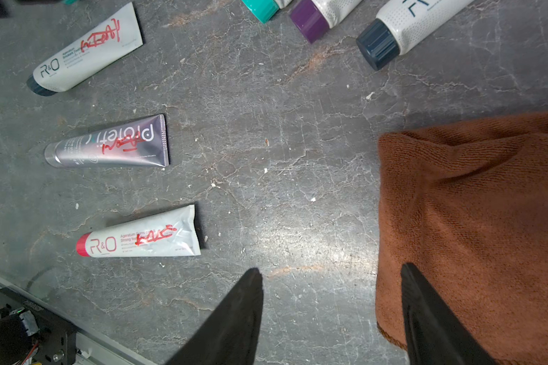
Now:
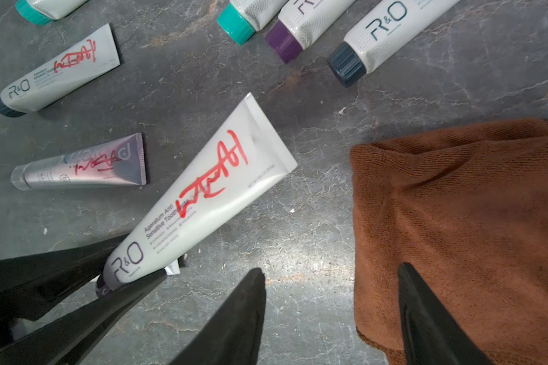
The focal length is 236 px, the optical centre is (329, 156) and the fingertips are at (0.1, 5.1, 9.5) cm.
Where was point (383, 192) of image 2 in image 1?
[415, 185]
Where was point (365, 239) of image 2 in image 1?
[393, 234]
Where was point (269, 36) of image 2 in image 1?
[294, 13]
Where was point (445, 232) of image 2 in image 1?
[482, 233]
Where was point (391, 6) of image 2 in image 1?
out of view
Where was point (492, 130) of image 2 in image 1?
[544, 121]
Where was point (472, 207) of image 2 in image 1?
[517, 207]
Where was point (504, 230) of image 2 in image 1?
out of view
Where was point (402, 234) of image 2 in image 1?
[432, 232]
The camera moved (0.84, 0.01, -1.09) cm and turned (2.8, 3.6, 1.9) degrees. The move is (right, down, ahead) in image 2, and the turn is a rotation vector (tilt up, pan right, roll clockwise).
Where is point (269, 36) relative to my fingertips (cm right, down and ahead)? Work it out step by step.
Same point in image 1: (294, 13)
Lens distortion: small
With the camera's turn undone = (294, 13) rotated by (-2.8, -3.6, -1.9) degrees = (275, 28)
Disparity in y = 28 − 36 = -8 px, too small to triangulate
Depth ≈ 18.9 cm
Right of the camera ≈ -4.8 cm
Down from the camera ≈ -9.0 cm
Offset = (right, down, depth) − fingertips = (-4.8, -9.0, 18.9) − (0.1, 5.1, 9.5) = (-4.9, -14.1, 9.4) cm
Would the fingertips close on that exact spot? no
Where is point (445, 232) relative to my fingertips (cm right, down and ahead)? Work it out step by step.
Same point in image 1: (482, 233)
Lens distortion: small
With the camera's turn undone = (482, 233) rotated by (-2.8, -3.6, -1.9) degrees = (467, 238)
Disparity in x = 467 − 445 = 22 px
Pixels from centre = 467 − 329 = 138 px
Depth = (focal length × move right − pixels from centre × move ahead) / disparity = (236 × 0.84 − 138 × (-1.09)) / 22 = (198.24 − (-150.42)) / 22 = 348.66 / 22 = 15.8 cm
Right of the camera ≈ 7.8 cm
Down from the camera ≈ 4.8 cm
Offset = (right, down, depth) − fingertips = (7.8, 4.8, 15.8) − (0.1, 5.1, 9.5) = (7.7, -0.3, 6.3) cm
Would the fingertips close on that exact spot? no
